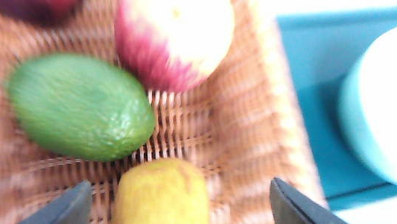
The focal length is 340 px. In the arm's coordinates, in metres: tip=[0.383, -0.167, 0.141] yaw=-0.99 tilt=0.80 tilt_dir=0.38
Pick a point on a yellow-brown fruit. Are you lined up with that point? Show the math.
Yellow-brown fruit: pixel (159, 220)
Where the gripper would land if lowered straight down: (163, 209)
Gap right in the picture ≈ -0.001 m
Gap up in the picture ≈ -0.005 m
Picture right, in the arm's axes = (cos(yaw), sin(yaw)) = (cos(-0.99), sin(-0.99)) = (0.549, -0.836)
Picture up, in the arm's axes = (-sin(yaw), cos(yaw)) = (0.836, 0.549)
Move = gap right × picture right + gap up × picture up = -0.001 × (0.549, -0.836) + (-0.005) × (0.836, 0.549) = (-0.005, -0.002) m
New position = tip + move = (0.383, -0.167) + (-0.005, -0.002) = (0.378, -0.169) m
Distance to move = √((-0.005)² + (-0.002)²) = 0.005 m
Lined up (within 0.02 m)? 0.005 < 0.02, so yes
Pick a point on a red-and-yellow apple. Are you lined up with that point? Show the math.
Red-and-yellow apple: pixel (173, 26)
Where the gripper would land if lowered straight down: (163, 209)
Gap right in the picture ≈ 0.000 m
Gap up in the picture ≈ 0.092 m
Picture right, in the arm's axes = (cos(yaw), sin(yaw)) = (cos(-0.99), sin(-0.99)) = (0.549, -0.836)
Picture up, in the arm's axes = (-sin(yaw), cos(yaw)) = (0.836, 0.549)
Move = gap right × picture right + gap up × picture up = 0.000 × (0.549, -0.836) + 0.092 × (0.836, 0.549) = (0.077, 0.051) m
New position = tip + move = (0.383, -0.167) + (0.077, 0.051) = (0.460, -0.116) m
Distance to move = √(0.077² + 0.051²) = 0.092 m
Lined up (within 0.02 m)? 0.092 ≥ 0.02, so no
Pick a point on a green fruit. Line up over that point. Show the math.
Green fruit: pixel (80, 108)
Where the gripper would land if lowered straight down: (163, 209)
Gap right in the picture ≈ -0.045 m
Gap up in the picture ≈ 0.050 m
Picture right, in the arm's axes = (cos(yaw), sin(yaw)) = (cos(-0.99), sin(-0.99)) = (0.549, -0.836)
Picture up, in the arm's axes = (-sin(yaw), cos(yaw)) = (0.836, 0.549)
Move = gap right × picture right + gap up × picture up = -0.045 × (0.549, -0.836) + 0.050 × (0.836, 0.549) = (0.017, 0.065) m
New position = tip + move = (0.383, -0.167) + (0.017, 0.065) = (0.400, -0.102) m
Distance to move = √(0.017² + 0.065²) = 0.067 m
Lined up already (within 0.02 m)? 0.067 ≥ 0.02, so no
